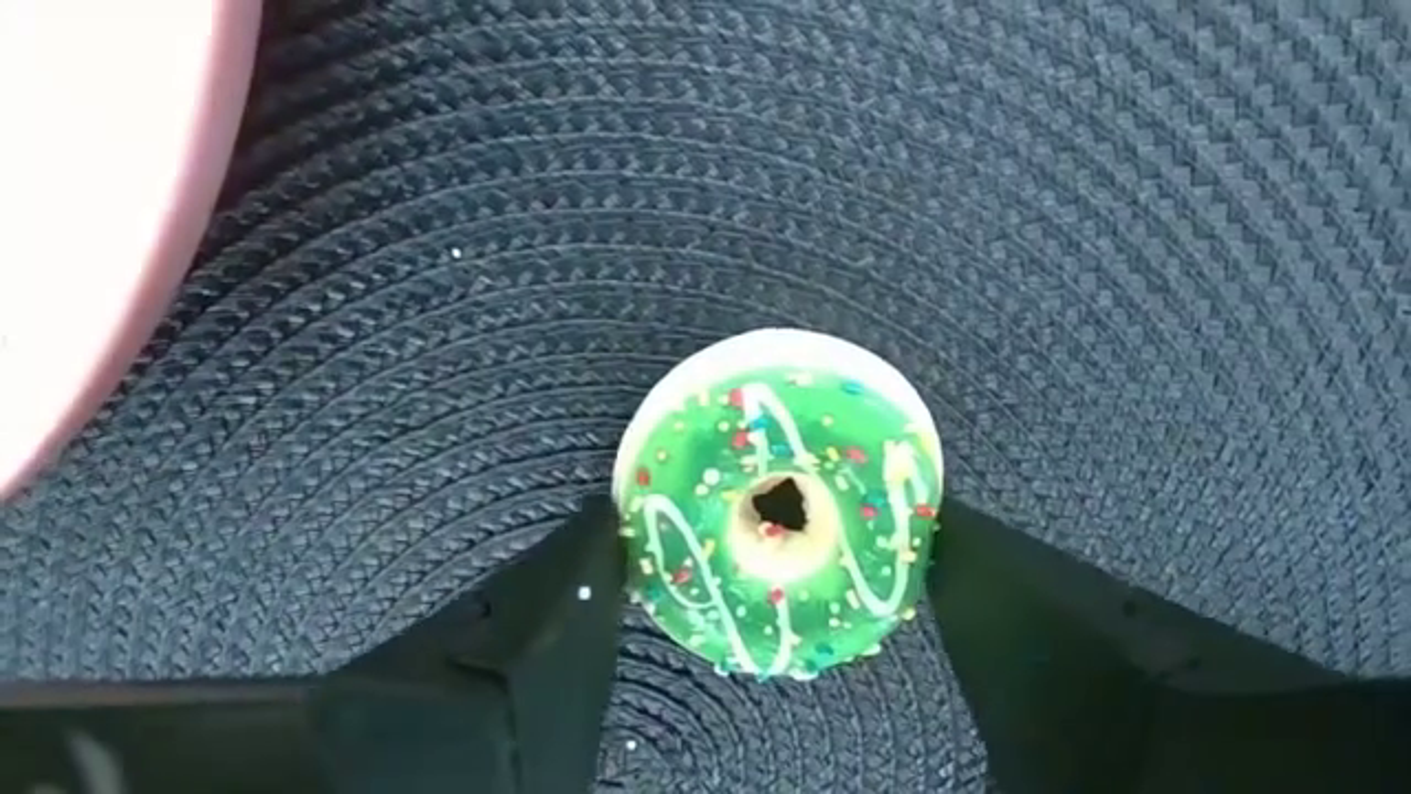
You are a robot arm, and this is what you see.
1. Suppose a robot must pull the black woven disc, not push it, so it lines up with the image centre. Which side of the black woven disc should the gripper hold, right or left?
left
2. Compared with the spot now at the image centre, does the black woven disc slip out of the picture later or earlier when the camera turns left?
earlier
